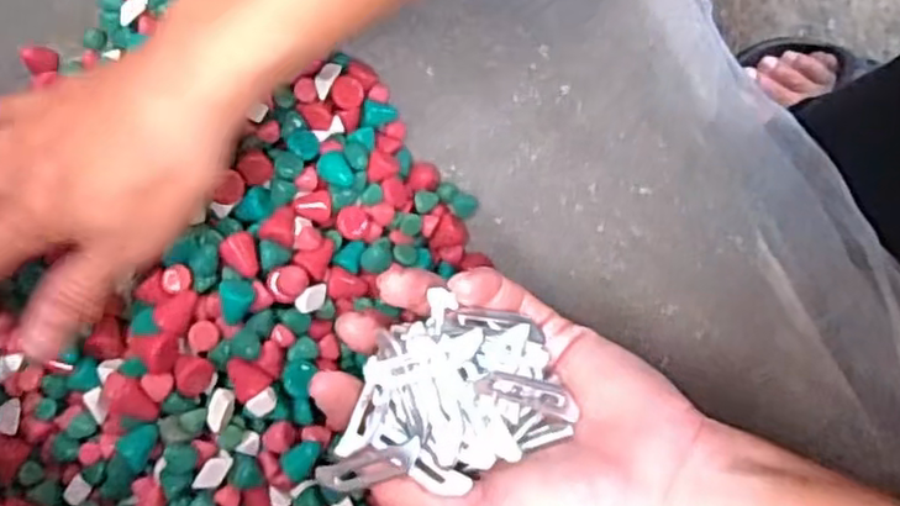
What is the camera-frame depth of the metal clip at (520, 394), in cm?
26.0
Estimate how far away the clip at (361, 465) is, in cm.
25.6
